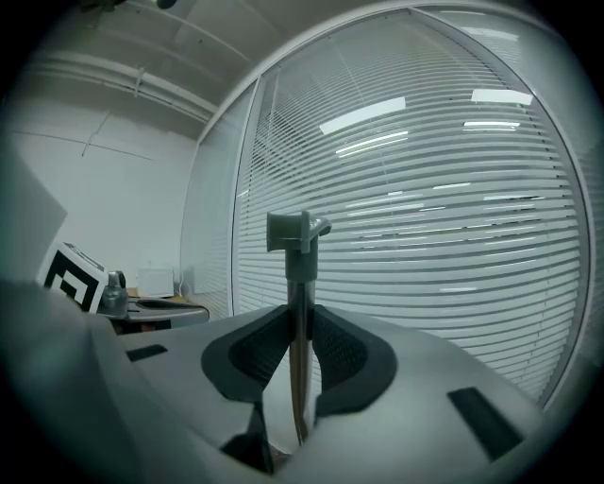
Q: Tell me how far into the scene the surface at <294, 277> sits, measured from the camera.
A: It's roughly 9.0 cm from the lens.
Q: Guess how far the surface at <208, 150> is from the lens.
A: The surface at <208, 150> sits about 88.7 cm away.
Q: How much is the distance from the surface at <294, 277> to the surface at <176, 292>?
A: That's roughly 125.4 cm.
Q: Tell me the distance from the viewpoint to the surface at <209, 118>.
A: Maybe 115.0 cm.
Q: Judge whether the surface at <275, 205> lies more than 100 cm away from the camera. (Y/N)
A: N
